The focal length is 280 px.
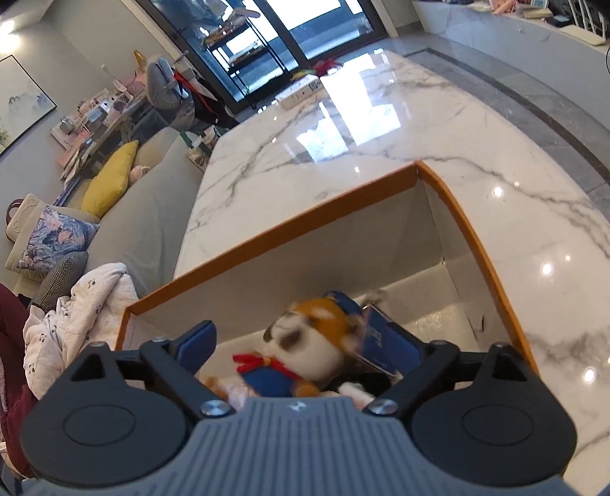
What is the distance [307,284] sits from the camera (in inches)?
9.05

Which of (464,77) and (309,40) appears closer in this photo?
(464,77)

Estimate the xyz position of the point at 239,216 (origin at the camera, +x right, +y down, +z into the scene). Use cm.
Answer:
(-9.8, -6.7, 45.7)

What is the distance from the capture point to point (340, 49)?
81.92 inches

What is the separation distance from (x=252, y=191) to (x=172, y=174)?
0.863 meters

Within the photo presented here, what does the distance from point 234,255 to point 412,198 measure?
127 mm

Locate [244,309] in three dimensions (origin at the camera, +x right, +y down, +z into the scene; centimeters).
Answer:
(-5.0, 4.7, 25.4)

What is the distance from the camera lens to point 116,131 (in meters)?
1.441

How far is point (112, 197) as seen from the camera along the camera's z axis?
1.158 meters

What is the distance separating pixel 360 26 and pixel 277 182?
105.83 inches

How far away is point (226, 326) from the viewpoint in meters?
0.276

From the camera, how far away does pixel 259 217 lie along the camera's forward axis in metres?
0.424

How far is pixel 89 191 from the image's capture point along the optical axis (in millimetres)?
1261

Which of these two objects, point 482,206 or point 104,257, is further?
point 104,257

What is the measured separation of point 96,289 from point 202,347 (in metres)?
0.720

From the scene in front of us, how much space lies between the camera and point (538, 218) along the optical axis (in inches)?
7.67

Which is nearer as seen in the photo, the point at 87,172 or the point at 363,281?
the point at 363,281

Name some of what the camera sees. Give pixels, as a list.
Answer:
- blurred plush dog (305, 351)
